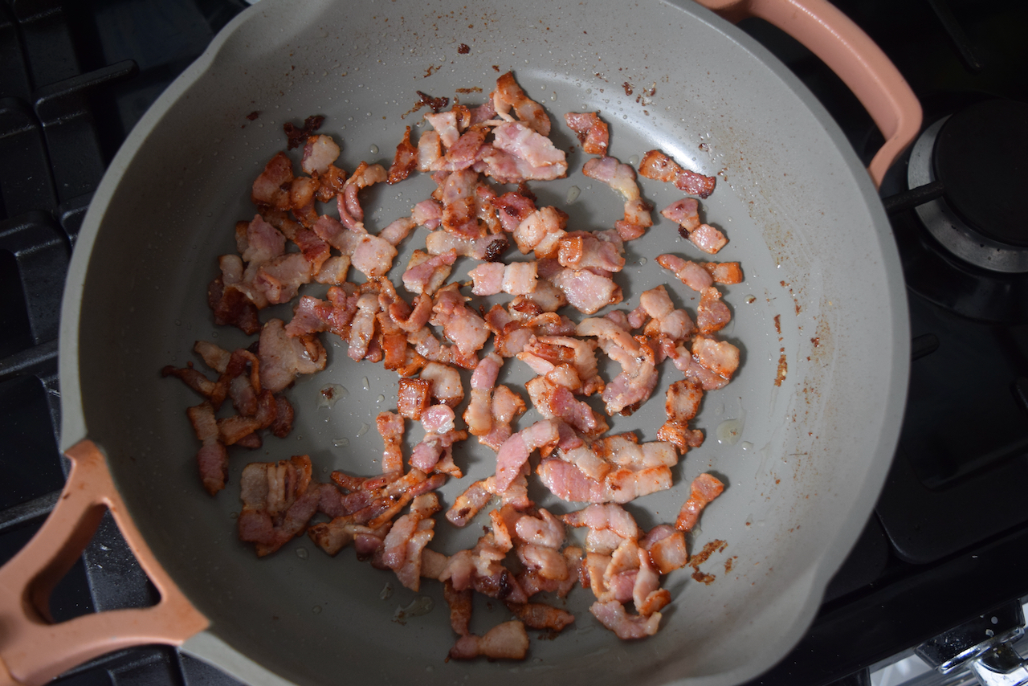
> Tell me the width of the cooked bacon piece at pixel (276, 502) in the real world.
Roughly 2.6 cm
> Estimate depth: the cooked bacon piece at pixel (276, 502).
Roughly 22.9 cm
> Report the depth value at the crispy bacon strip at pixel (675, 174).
Roughly 26.1 cm
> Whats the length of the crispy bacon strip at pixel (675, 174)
Roughly 2.9 cm
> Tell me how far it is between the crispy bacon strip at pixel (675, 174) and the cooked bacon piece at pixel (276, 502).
Roughly 18.3 cm
